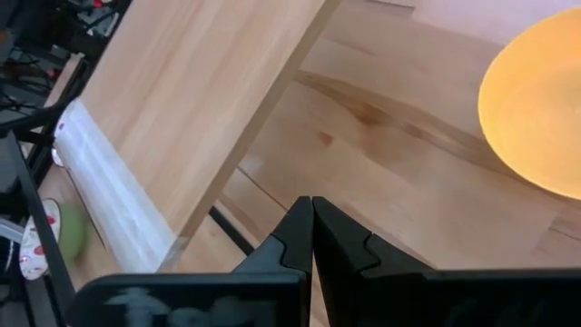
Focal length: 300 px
Up or down in my own frame, to aim at the yellow bowl at (536, 118)? up
Is the board at (196, 108) positioned to the left or right of the gripper in this frame? left
In camera terms, does the TCP go up or down to point at the board at (196, 108)? up
Tell me the sideways offset of the yellow bowl at (536, 118) relative to the end effector. 16.2 cm right
